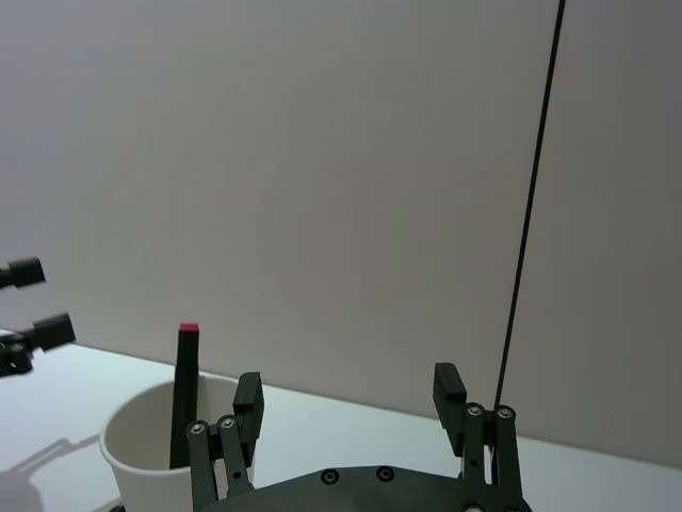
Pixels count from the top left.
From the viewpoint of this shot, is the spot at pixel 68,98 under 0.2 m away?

No

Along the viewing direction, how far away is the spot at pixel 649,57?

Roughly 0.28 m

